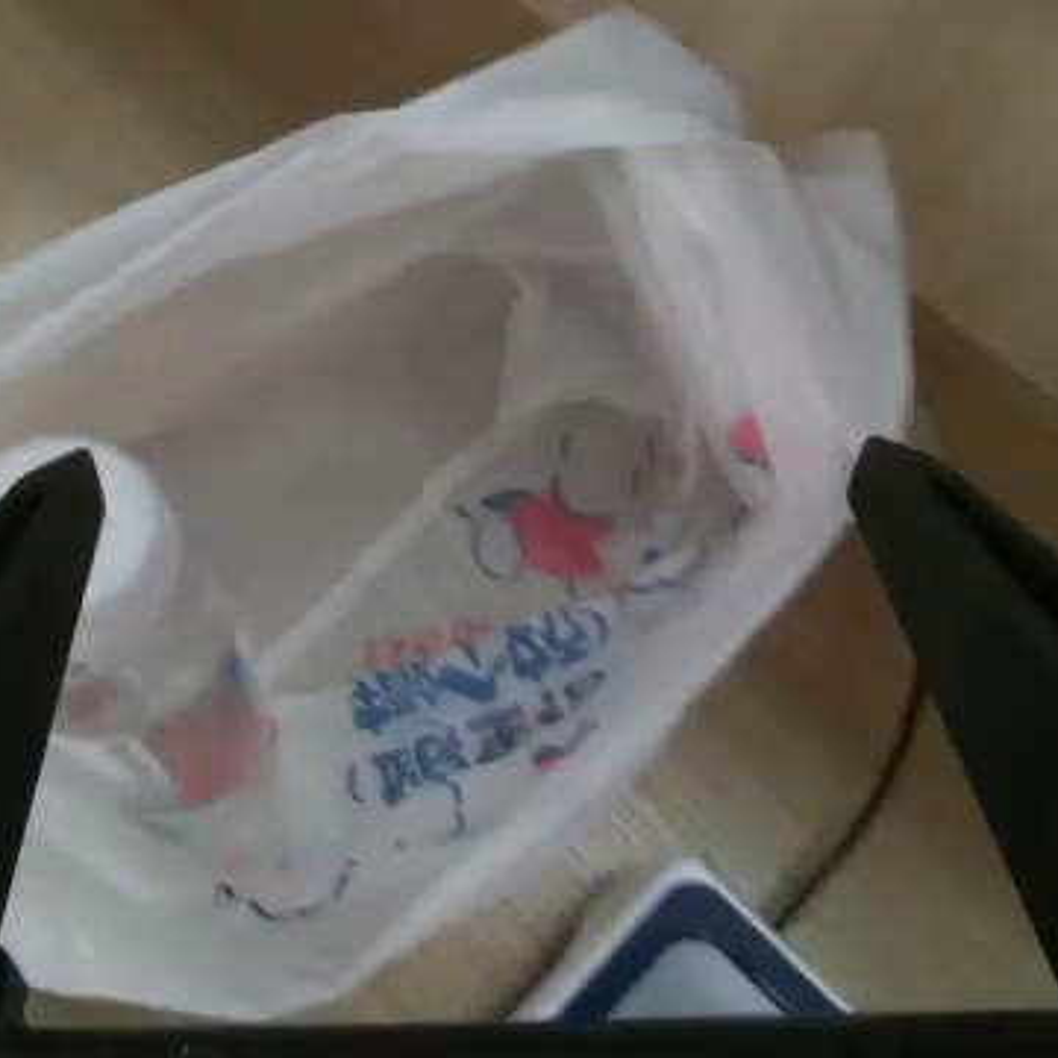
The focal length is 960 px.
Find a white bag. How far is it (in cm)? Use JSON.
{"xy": [489, 348], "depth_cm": 41.7}
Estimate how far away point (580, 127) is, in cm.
27.7
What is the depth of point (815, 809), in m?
0.336
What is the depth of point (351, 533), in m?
0.381
